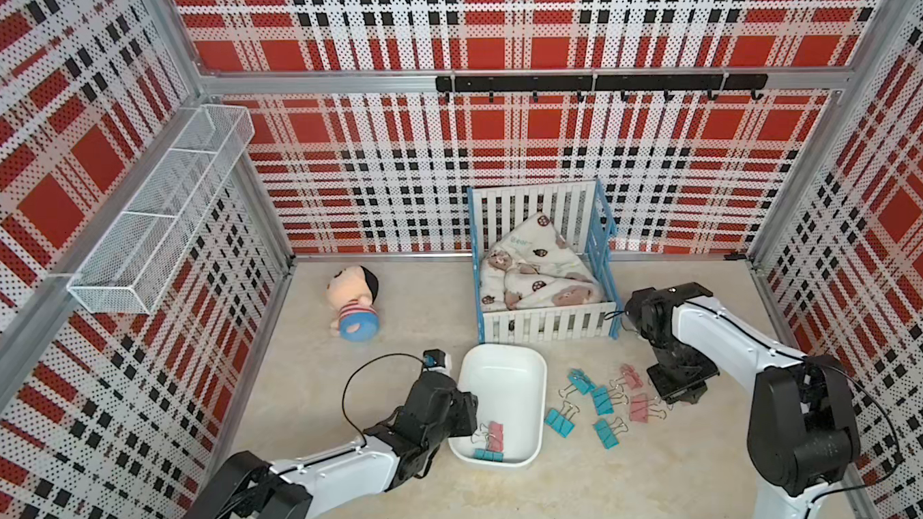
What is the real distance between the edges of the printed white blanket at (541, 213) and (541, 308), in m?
0.227
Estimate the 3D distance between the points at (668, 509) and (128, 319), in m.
0.919
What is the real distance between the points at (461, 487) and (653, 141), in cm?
78.9
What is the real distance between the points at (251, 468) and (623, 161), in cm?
92.4
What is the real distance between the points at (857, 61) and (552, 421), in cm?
84.3
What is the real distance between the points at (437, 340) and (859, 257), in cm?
83.7
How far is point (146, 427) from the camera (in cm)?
79.3
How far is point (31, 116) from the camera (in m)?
0.609
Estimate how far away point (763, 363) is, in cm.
54.2
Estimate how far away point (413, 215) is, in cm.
121.1
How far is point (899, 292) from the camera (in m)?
0.843
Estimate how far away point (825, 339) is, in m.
1.035
